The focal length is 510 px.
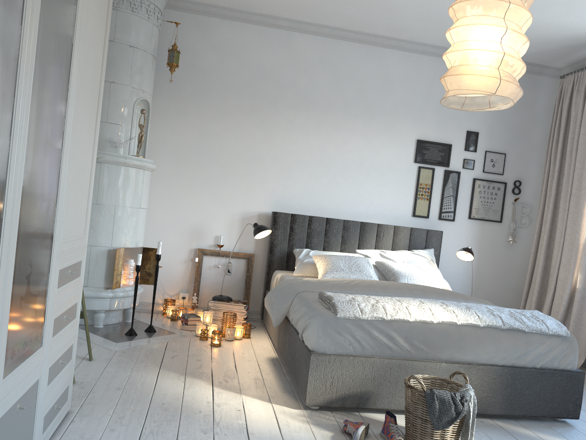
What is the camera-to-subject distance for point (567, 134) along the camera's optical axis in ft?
15.7

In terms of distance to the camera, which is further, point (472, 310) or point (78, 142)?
point (472, 310)

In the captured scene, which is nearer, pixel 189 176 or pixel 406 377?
pixel 406 377

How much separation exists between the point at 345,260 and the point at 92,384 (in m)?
2.16

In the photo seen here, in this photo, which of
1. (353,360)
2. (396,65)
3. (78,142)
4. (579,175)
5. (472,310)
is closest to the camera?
(78,142)

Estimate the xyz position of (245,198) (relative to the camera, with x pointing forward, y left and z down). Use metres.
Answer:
(4.77, 0.45, -0.29)

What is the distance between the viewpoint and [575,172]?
14.9 ft

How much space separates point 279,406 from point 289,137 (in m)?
2.77

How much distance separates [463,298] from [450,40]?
2054mm

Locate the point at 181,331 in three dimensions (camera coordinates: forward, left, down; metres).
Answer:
(4.08, 0.90, 0.82)

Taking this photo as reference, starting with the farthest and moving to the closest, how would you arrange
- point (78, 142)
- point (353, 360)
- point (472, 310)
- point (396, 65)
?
point (396, 65)
point (472, 310)
point (353, 360)
point (78, 142)

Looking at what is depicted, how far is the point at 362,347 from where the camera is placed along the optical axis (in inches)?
107

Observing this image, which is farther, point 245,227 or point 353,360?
point 245,227

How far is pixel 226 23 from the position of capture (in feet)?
15.3

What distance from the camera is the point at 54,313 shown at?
6.36 feet

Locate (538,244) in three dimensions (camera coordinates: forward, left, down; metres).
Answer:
(4.94, -2.40, 0.15)

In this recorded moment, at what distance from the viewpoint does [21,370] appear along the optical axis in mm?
1629

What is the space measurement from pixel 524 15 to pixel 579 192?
119 inches

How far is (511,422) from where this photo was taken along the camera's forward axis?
2889 mm

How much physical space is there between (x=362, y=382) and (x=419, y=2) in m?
2.99

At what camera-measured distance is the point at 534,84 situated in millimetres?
5208

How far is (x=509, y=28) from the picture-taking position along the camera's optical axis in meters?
1.97

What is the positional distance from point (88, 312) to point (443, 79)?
3.13m
